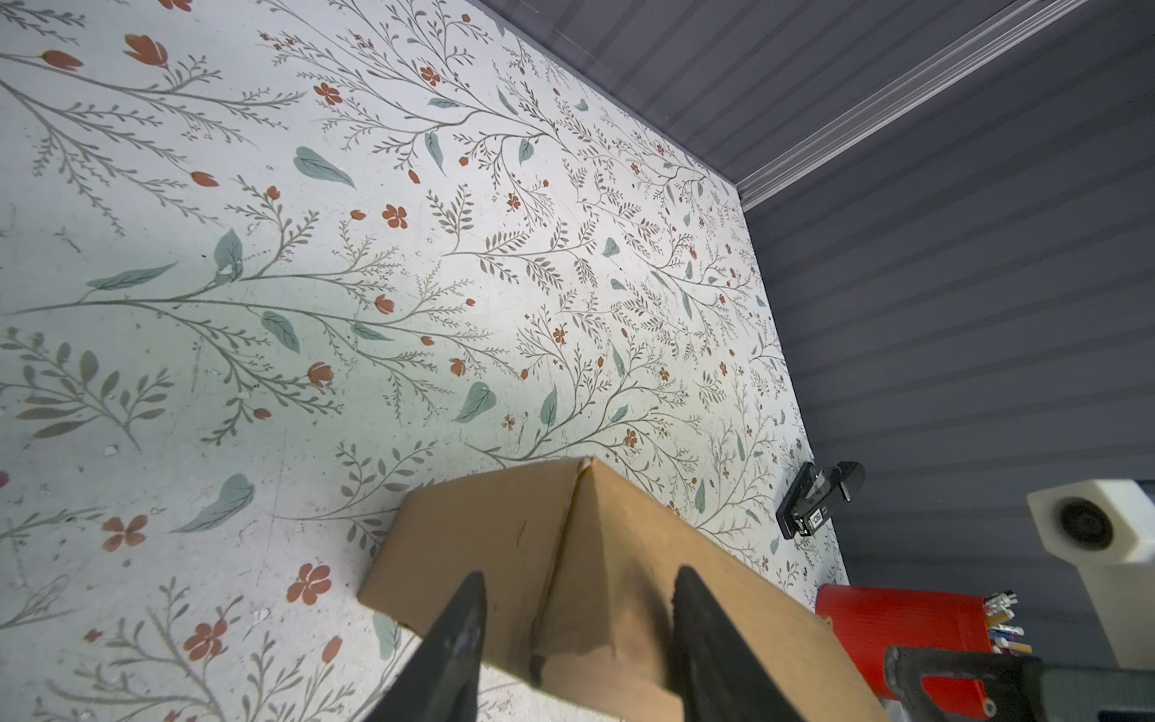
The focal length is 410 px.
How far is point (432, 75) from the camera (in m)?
0.317
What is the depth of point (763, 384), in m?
0.569
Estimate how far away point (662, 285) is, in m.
0.460
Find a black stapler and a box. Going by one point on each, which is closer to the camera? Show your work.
Black stapler: pixel (820, 490), depth ≈ 50.8 cm
Box: pixel (579, 550), depth ≈ 8.8 cm
Comparison: 8.8 < 50.8
Closer to the camera: box
